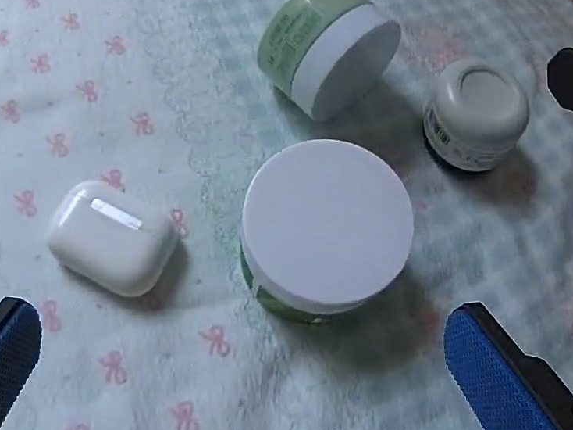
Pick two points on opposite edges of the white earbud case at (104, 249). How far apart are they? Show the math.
Physical size ≈ 4.4 cm
Edge pixels: (88, 280), (133, 197)
Size in the image = √((133 − 88)² + (280 − 197)²) = 94 px
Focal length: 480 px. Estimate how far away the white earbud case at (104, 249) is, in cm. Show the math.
Distance from the camera = focal length × physical size / size in the image = 480 × 4.4 / 94 = 22.5 cm
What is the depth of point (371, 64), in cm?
24.6
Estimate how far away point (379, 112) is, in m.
0.270
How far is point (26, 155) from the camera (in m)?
0.243
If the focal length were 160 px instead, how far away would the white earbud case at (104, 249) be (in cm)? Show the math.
Distance from the camera = focal length × physical size / size in the image = 160 × 4.4 / 94 = 7.5 cm
